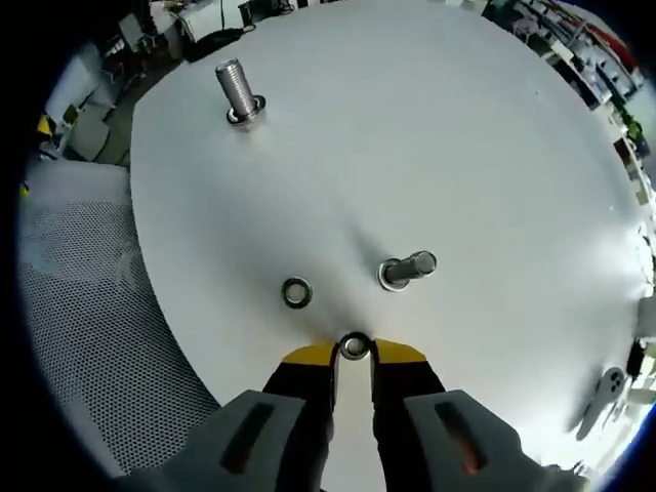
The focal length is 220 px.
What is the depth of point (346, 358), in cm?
11.6
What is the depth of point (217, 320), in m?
0.121
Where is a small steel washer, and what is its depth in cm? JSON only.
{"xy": [297, 304], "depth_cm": 12.4}
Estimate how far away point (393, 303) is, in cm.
12.5
